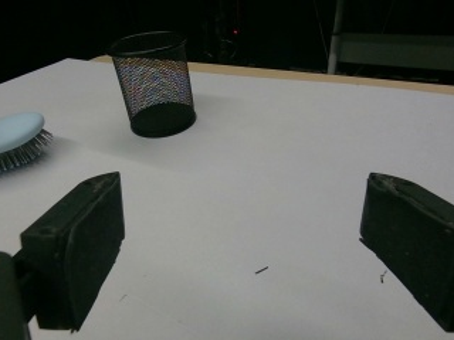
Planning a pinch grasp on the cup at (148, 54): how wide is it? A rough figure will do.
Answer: 7 centimetres.
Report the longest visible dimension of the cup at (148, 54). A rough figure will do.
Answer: 13 centimetres.
